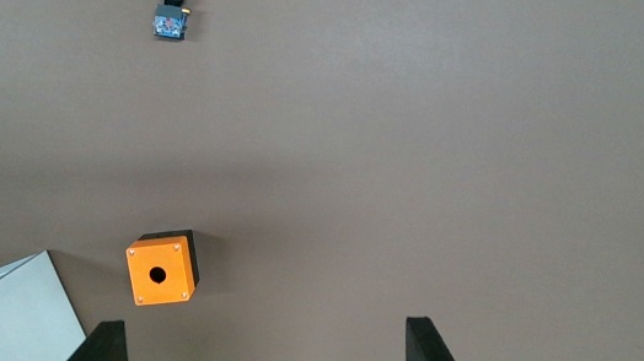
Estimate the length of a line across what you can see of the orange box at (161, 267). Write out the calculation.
Physical span ≈ 8.4 cm
Edge pixels: (129, 271), (195, 264)
Apparent span = √((195 − 129)² + (271 − 264)²) = 66 px
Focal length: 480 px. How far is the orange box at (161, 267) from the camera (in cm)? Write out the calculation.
Depth = focal length × physical span ÷ apparent span = 480 × 8.4 ÷ 66 = 61.1 cm
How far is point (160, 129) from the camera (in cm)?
64.9
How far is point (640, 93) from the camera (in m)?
0.627
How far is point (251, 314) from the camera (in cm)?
68.2
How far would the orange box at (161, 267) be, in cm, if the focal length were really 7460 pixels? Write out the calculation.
Depth = focal length × physical span ÷ apparent span = 7460 × 8.4 ÷ 66 = 949.5 cm
